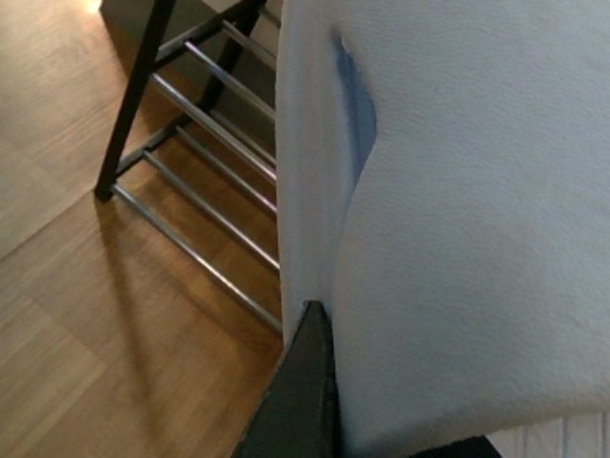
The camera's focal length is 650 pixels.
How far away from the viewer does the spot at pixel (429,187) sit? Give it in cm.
7.2
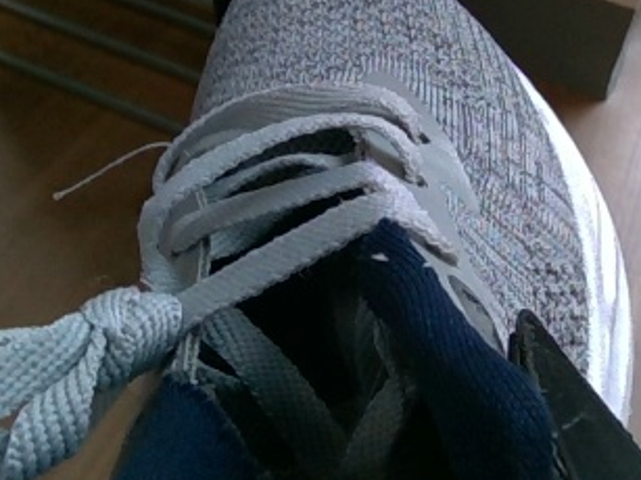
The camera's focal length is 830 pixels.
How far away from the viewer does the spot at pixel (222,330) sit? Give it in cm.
11.0
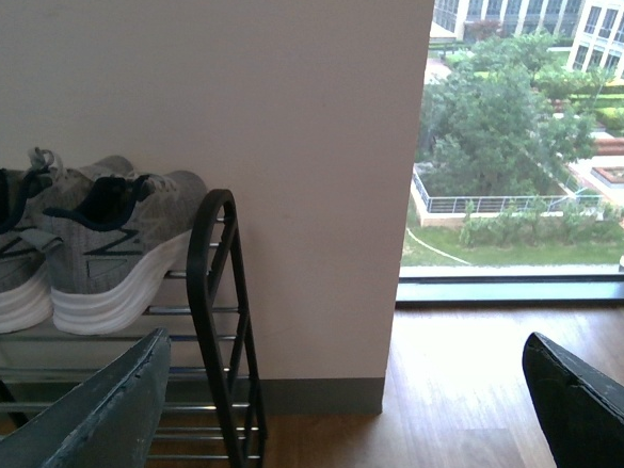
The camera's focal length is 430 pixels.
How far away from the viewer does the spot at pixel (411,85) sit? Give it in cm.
53.3
